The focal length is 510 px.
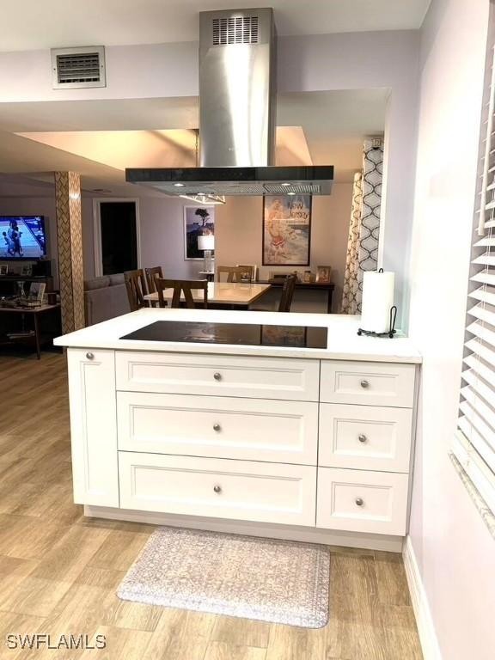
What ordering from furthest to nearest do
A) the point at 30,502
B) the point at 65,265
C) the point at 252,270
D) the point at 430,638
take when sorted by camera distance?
the point at 252,270 > the point at 65,265 > the point at 30,502 > the point at 430,638

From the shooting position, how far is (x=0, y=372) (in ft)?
15.8

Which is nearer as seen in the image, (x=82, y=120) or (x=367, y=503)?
(x=367, y=503)

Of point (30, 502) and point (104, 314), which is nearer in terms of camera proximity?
point (30, 502)

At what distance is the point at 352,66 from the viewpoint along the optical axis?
2.40 meters

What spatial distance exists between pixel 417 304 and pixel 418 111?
0.91 metres

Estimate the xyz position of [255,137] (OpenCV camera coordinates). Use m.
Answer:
(0.04, -0.88, 2.32)

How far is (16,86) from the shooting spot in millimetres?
2711

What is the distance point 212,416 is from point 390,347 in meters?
0.79

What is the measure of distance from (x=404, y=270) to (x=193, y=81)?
55.4 inches

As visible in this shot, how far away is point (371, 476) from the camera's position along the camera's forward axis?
207cm

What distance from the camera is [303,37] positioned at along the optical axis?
2.44m

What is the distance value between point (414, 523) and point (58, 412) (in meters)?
2.73

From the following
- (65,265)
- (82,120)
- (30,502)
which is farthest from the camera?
(65,265)

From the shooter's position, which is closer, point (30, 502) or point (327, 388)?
point (327, 388)

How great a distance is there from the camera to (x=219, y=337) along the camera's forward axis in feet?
7.48

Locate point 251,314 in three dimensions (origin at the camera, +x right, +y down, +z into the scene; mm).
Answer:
(23, -95, 3021)

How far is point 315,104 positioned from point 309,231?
424cm

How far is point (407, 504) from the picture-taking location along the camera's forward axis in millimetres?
2051

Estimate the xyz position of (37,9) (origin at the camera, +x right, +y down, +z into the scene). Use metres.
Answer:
(-0.91, -1.38, 2.19)

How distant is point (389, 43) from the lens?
7.76 feet

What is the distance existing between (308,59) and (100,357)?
171 centimetres

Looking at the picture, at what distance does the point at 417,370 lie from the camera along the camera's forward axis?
1988 millimetres
